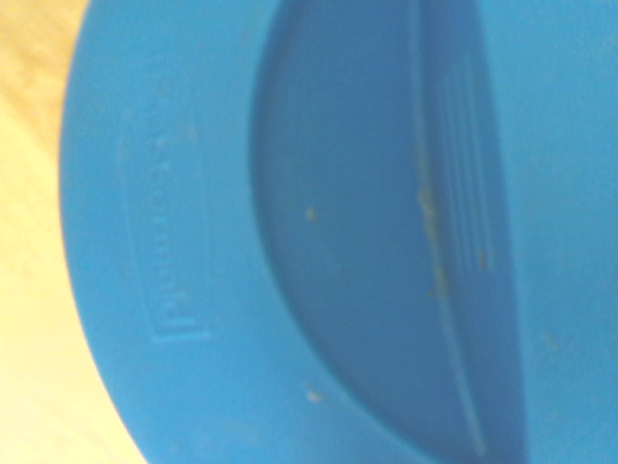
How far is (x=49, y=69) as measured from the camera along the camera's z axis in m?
0.343

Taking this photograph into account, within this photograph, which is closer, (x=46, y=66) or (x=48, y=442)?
(x=46, y=66)

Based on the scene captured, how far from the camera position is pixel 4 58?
1.092 ft

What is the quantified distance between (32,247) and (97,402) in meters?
0.121

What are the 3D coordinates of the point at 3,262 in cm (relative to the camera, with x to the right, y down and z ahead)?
(-17.9, 1.8, 37.1)

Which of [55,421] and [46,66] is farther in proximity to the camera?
[55,421]

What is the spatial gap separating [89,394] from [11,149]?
0.172 m

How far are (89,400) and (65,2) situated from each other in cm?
25.2

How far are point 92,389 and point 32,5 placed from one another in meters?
0.243

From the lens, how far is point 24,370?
0.399 metres

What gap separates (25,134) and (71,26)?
0.211ft

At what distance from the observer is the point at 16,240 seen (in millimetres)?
369

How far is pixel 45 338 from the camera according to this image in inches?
15.61

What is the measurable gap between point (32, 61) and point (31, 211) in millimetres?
85

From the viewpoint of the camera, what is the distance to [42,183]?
1.191 feet

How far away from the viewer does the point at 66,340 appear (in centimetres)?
40.3

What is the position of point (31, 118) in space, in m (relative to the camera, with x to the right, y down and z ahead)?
(-0.153, -0.063, 0.348)

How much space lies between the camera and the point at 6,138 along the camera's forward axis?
1.138 ft

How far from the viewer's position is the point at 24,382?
15.87 inches

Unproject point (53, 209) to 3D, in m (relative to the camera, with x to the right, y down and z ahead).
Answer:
(-0.150, -0.013, 0.371)

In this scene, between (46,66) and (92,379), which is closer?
(46,66)
